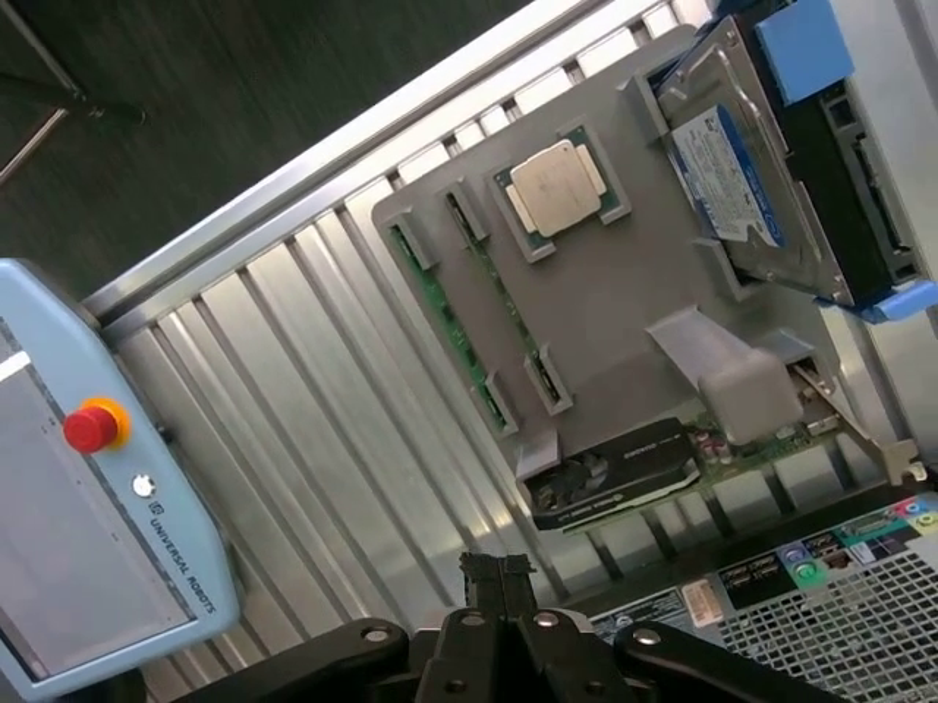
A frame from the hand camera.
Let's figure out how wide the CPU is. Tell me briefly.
Looks like 3.8 centimetres.
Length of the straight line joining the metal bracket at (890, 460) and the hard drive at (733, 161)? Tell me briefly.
About 13.5 centimetres.
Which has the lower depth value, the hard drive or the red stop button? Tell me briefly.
The closer one is the hard drive.
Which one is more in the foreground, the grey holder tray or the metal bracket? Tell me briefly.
The metal bracket, by the look of it.
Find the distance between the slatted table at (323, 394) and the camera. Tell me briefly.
It's about 39.2 centimetres away.
